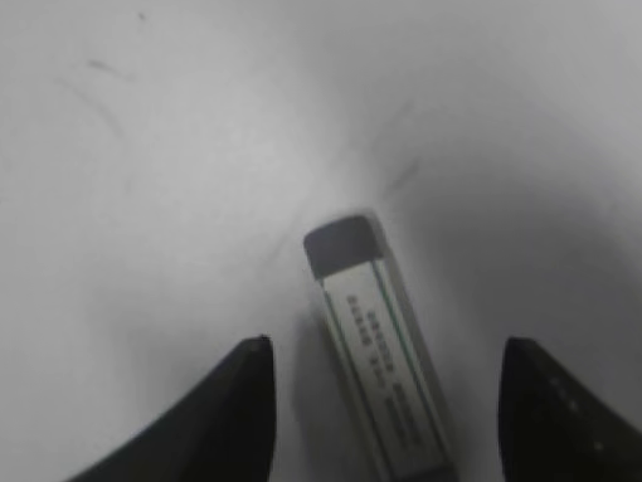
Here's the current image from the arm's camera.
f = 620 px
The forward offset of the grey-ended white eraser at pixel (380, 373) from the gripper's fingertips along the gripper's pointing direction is 11 millimetres.
